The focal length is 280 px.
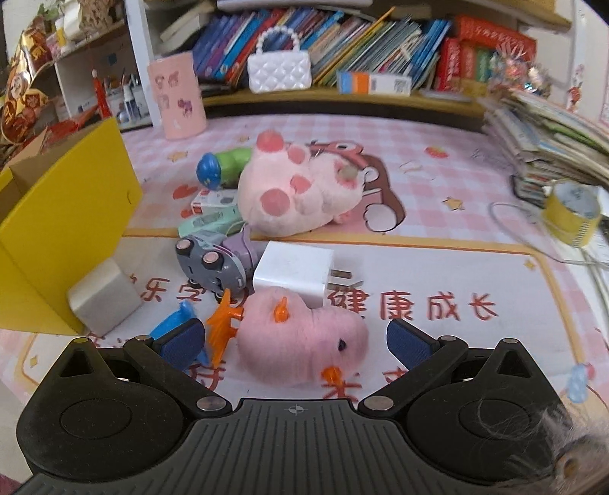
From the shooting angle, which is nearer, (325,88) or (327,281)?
(327,281)

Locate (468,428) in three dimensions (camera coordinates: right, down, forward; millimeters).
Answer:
(36, 36, 42)

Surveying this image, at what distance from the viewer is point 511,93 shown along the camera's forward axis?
0.911 feet

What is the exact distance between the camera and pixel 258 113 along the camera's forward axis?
0.560 m

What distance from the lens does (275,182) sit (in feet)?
0.685

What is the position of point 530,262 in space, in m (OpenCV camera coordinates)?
(0.232, 0.009, 0.208)

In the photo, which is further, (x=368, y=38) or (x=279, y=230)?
(x=368, y=38)

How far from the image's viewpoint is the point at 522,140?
11.23 inches

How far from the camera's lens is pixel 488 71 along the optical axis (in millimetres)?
445

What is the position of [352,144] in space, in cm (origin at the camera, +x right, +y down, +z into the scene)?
(8.5, -15.9, 39.0)

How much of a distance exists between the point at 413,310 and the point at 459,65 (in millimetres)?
601

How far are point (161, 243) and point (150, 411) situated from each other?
0.785ft

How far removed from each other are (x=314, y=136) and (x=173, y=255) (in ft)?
0.939

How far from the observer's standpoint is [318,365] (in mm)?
126

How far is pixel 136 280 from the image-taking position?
0.751 feet

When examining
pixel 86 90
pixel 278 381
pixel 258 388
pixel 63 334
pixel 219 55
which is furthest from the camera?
pixel 86 90

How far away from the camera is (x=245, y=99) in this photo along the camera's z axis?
0.516 m

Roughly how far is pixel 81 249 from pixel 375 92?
0.531m

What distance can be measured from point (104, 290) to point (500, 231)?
1.201ft

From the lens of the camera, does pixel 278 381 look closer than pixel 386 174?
Yes

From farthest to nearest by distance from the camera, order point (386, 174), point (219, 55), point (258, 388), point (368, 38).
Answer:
point (219, 55)
point (368, 38)
point (386, 174)
point (258, 388)

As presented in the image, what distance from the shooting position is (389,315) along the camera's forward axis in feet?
0.623

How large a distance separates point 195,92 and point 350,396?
1.659ft
